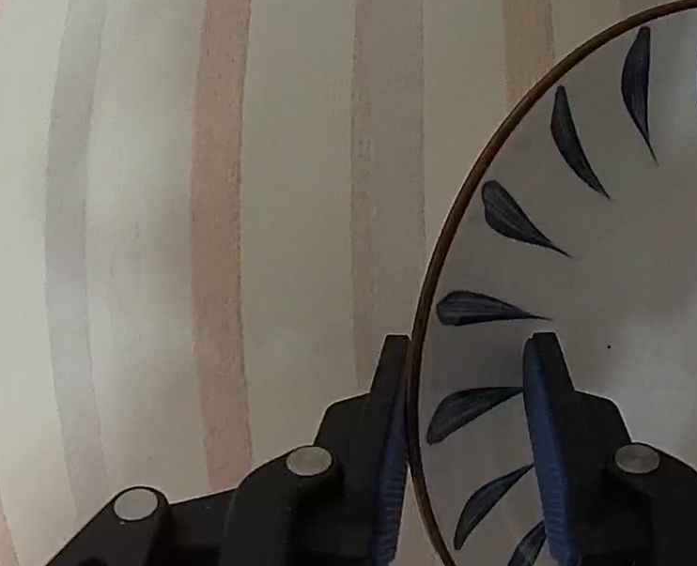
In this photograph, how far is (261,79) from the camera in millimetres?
163

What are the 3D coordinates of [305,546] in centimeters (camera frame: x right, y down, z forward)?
(-0.7, 3.5, 7.1)

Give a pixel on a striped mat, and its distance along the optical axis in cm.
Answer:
(86, 218), 16.4 cm

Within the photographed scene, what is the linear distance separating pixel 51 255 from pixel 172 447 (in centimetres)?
6.9

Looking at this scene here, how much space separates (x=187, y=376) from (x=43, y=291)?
0.177ft

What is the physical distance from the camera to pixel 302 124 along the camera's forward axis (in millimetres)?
164

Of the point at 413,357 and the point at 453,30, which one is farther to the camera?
the point at 453,30

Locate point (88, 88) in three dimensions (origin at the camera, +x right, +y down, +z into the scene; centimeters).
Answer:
(-8.5, -5.7, 16.2)

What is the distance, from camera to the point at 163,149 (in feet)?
0.54

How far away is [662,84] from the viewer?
118 mm

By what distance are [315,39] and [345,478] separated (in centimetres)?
13.0

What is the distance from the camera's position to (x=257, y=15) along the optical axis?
0.16m

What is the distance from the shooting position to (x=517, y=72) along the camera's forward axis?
163 millimetres

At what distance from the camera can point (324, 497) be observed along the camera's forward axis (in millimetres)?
77

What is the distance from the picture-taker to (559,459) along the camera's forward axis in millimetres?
78

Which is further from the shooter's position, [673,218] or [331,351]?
[331,351]

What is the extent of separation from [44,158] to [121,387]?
0.07 m

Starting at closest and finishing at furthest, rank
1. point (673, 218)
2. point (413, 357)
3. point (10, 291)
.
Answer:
point (413, 357), point (673, 218), point (10, 291)
